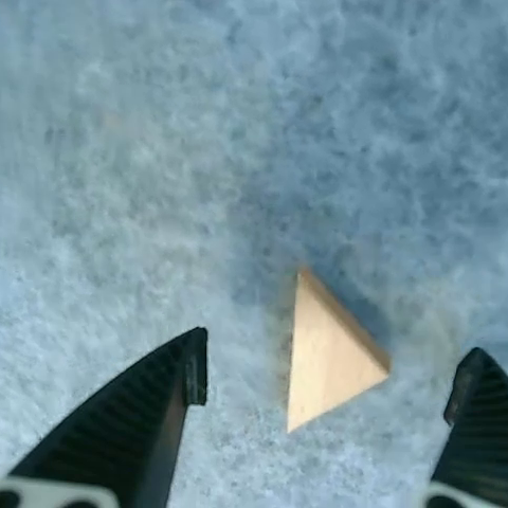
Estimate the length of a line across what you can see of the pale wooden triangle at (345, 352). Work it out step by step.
Real size ≈ 2.6 cm
Edges: (292, 349), (388, 355)
Size in pixels = √((388 - 292)² + (355 - 349)²) = 96 px
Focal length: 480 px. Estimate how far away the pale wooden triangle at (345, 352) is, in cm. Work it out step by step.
Distance from the camera = focal length · real size / size in pixels = 480 · 2.6 / 96 = 13.0 cm
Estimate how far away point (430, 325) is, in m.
0.12
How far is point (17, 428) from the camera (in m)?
0.18
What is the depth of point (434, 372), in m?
0.13
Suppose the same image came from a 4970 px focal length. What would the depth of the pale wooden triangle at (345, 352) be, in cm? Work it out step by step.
Distance from the camera = focal length · real size / size in pixels = 4970 · 2.6 / 96 = 134.6 cm
